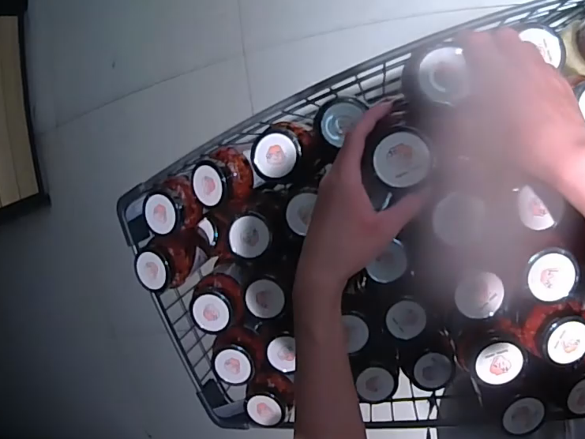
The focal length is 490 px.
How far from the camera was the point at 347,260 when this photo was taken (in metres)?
0.39

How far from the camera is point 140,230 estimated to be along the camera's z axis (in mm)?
660

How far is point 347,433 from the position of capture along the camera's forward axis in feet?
1.30

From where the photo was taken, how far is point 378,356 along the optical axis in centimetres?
57.8

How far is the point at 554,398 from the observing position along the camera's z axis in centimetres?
41.4

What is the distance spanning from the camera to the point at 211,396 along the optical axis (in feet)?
2.31
